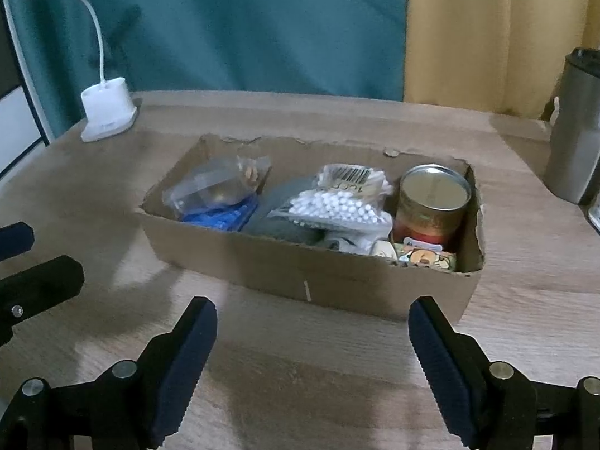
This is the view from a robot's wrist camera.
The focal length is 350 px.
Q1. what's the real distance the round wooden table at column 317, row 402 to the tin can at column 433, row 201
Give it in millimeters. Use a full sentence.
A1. The round wooden table at column 317, row 402 and the tin can at column 433, row 201 are 157 mm apart.

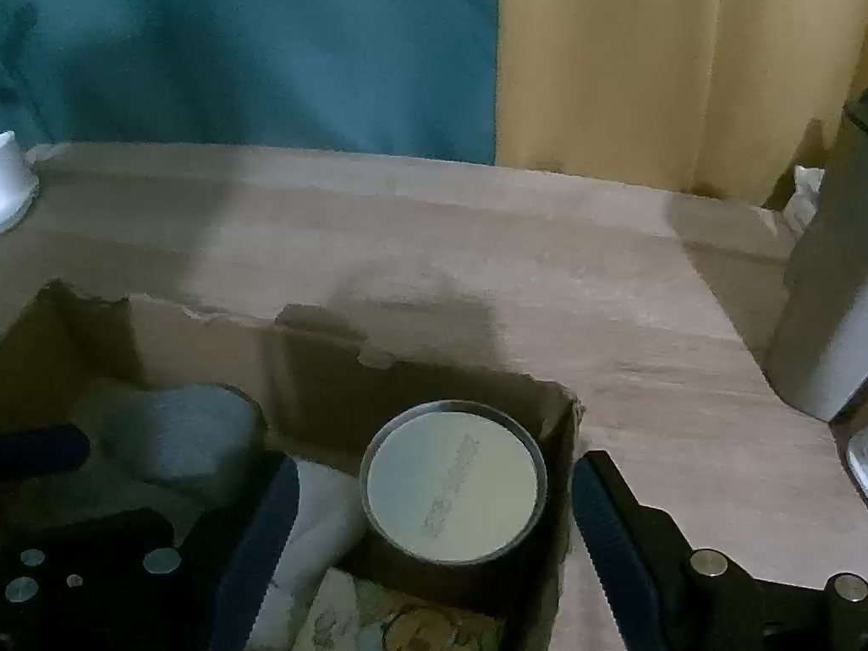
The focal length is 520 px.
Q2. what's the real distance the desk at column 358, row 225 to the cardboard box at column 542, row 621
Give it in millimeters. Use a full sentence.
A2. The desk at column 358, row 225 and the cardboard box at column 542, row 621 are 294 mm apart.

